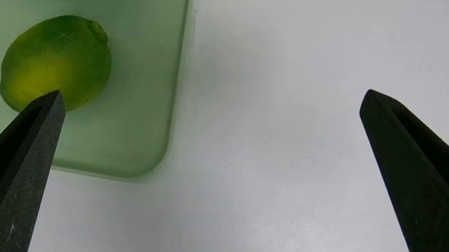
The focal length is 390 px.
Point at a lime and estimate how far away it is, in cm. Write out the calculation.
Pixel: (57, 63)
Endpoints: (2, 63), (112, 63)
Apparent size = 112 - 2 = 110 px
True size: about 7.6 cm
Depth = focal length * true size / apparent size = 390 * 7.6 / 110 = 26.9 cm
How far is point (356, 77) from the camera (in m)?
0.294
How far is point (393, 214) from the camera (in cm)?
28.6
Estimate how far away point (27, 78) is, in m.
0.262
